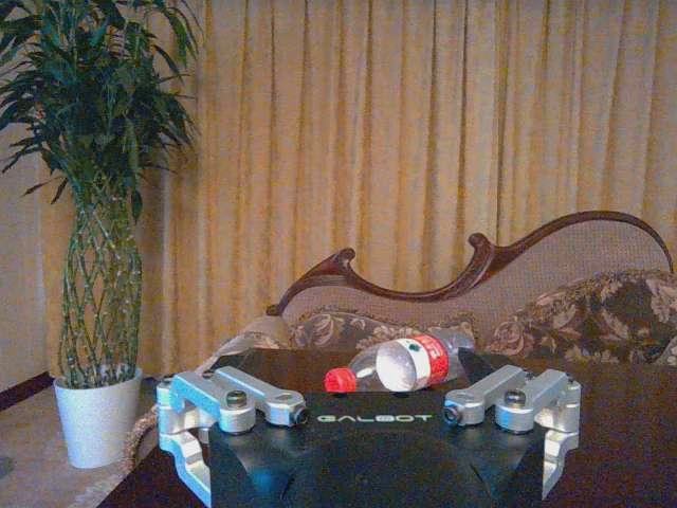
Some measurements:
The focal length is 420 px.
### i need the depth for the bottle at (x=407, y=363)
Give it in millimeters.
The bottle at (x=407, y=363) sits about 464 millimeters away.

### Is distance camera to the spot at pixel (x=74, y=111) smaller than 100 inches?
yep

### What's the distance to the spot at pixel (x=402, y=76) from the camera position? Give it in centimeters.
The camera is 223.0 centimeters from the spot at pixel (x=402, y=76).

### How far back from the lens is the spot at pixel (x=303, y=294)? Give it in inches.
The camera is 70.3 inches from the spot at pixel (x=303, y=294).

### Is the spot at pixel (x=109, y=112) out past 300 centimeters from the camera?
nope

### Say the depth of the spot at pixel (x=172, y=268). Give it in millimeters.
The spot at pixel (x=172, y=268) sits about 2362 millimeters away.

